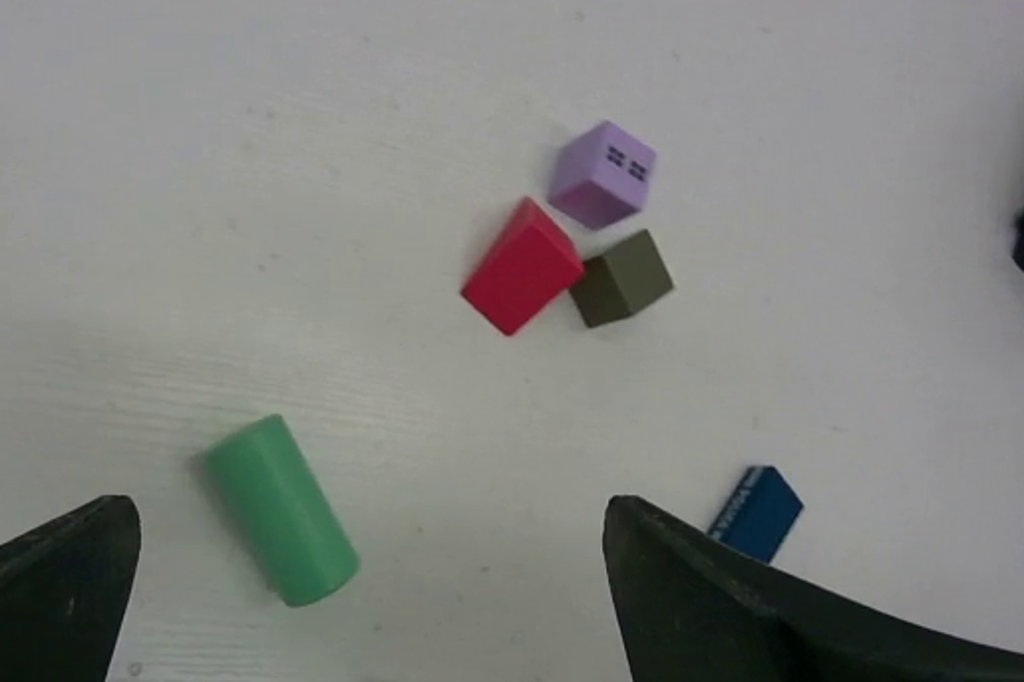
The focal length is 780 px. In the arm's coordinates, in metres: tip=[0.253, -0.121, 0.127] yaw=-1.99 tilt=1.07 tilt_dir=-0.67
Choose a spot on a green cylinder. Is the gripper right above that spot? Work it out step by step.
Green cylinder: at (259, 470)
Going straight down, the gripper lands at: (219, 551)
Offset right in the picture ≈ 0.006 m
Offset up in the picture ≈ 0.024 m
Picture right, in the arm's axes = (cos(yaw), sin(yaw)) = (cos(-1.99), sin(-1.99)) = (-0.407, -0.913)
Picture up, in the arm's axes = (-sin(yaw), cos(yaw)) = (0.913, -0.407)
Move = offset right × picture right + offset up × picture up = 0.006 × (-0.407, -0.913) + 0.024 × (0.913, -0.407) = (0.019, -0.015) m
Target = tip + move = (0.253, -0.121) + (0.019, -0.015) = (0.272, -0.136) m
Distance to move = √(0.019² + (-0.015)²) = 0.024 m
Lined up (within 0.02 m)? 0.024 ≥ 0.02, so no
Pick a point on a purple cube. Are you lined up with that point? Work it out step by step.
Purple cube: at (603, 171)
Going straight down, the gripper lands at: (219, 551)
Offset right in the picture ≈ 0.140 m
Offset up in the picture ≈ 0.152 m
Picture right, in the arm's axes = (cos(yaw), sin(yaw)) = (cos(-1.99), sin(-1.99)) = (-0.407, -0.913)
Picture up, in the arm's axes = (-sin(yaw), cos(yaw)) = (0.913, -0.407)
Move = offset right × picture right + offset up × picture up = 0.140 × (-0.407, -0.913) + 0.152 × (0.913, -0.407) = (0.082, -0.190) m
Target = tip + move = (0.253, -0.121) + (0.082, -0.190) = (0.335, -0.311) m
Distance to move = √(0.082² + (-0.190)²) = 0.207 m
Lined up (within 0.02 m)? 0.207 ≥ 0.02, so no
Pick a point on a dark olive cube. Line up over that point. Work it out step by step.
Dark olive cube: at (625, 277)
Going straight down, the gripper lands at: (219, 551)
Offset right in the picture ≈ 0.153 m
Offset up in the picture ≈ 0.111 m
Picture right, in the arm's axes = (cos(yaw), sin(yaw)) = (cos(-1.99), sin(-1.99)) = (-0.407, -0.913)
Picture up, in the arm's axes = (-sin(yaw), cos(yaw)) = (0.913, -0.407)
Move = offset right × picture right + offset up × picture up = 0.153 × (-0.407, -0.913) + 0.111 × (0.913, -0.407) = (0.039, -0.185) m
Target = tip + move = (0.253, -0.121) + (0.039, -0.185) = (0.292, -0.306) m
Distance to move = √(0.039² + (-0.185)²) = 0.189 m
Lined up to begin with (within 0.02 m)? 0.189 ≥ 0.02, so no
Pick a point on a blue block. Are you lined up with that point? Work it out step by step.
Blue block: at (762, 510)
Going straight down, the gripper lands at: (219, 551)
Offset right in the picture ≈ 0.249 m
Offset up in the picture ≈ 0.020 m
Picture right, in the arm's axes = (cos(yaw), sin(yaw)) = (cos(-1.99), sin(-1.99)) = (-0.407, -0.913)
Picture up, in the arm's axes = (-sin(yaw), cos(yaw)) = (0.913, -0.407)
Move = offset right × picture right + offset up × picture up = 0.249 × (-0.407, -0.913) + 0.020 × (0.913, -0.407) = (-0.083, -0.235) m
Target = tip + move = (0.253, -0.121) + (-0.083, -0.235) = (0.170, -0.356) m
Distance to move = √((-0.083)² + (-0.235)²) = 0.249 m
Lined up (within 0.02 m)? 0.249 ≥ 0.02, so no
